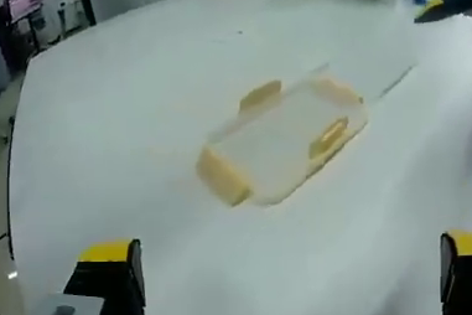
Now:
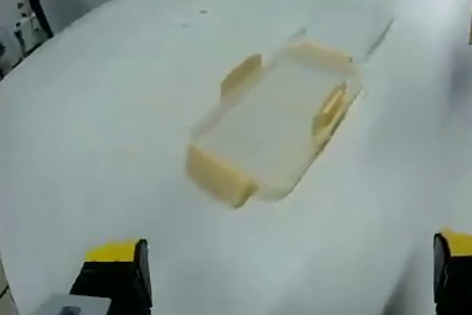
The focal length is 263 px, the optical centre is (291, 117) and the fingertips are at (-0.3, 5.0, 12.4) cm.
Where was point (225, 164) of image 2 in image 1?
[231, 169]
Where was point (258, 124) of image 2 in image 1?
[266, 141]
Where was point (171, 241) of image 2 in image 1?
[170, 230]
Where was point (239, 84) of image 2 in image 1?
[258, 104]
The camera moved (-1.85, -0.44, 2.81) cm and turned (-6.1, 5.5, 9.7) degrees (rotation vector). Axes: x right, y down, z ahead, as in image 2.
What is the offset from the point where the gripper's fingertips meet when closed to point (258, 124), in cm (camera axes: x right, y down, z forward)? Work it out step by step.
Match in image 1: (266, 141)
Lens distortion: small
Corrected for the turn = (266, 141) rotated by (6.1, -5.5, -9.7) degrees = (243, 119)
Shift in x = 243 − 258 = -15 px
Pixels from centre = 243 − 291 = -48 px
Depth = (focal length × move right − pixels from centre × move ahead) / shift = (263 × (-1.85) − (-48) × 2.81) / (-15) = (-486.55 − (-134.88)) / (-15) = -351.67 / (-15) = 23.4 cm
Right of the camera = (x − centre x) × depth / focal length = (258 − 291) × 23.4 / 263 = -2.9 cm
Down from the camera = (y − centre y) × depth / focal length = (124 − 117) × 23.4 / 263 = 0.6 cm
Offset = (right, down, depth) − fingertips = (-2.9, 0.6, 23.4) − (-0.3, 5.0, 12.4) = (-2.6, -4.4, 11.0) cm
Would the fingertips close on that exact spot? no
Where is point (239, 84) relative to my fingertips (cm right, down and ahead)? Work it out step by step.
Match in image 1: (258, 104)
Lens distortion: too large to triangulate
Estimated depth ≈ 26.0 cm
Right of the camera = (x − centre x) × depth / focal length = (239 − 291) × 26.0 / 263 = -5.1 cm
Down from the camera = (y − centre y) × depth / focal length = (84 − 117) × 26.0 / 263 = -3.3 cm
Offset = (right, down, depth) − fingertips = (-5.1, -3.3, 26.0) − (-0.3, 5.0, 12.4) = (-4.8, -8.3, 13.6) cm
Would the fingertips close on that exact spot? no
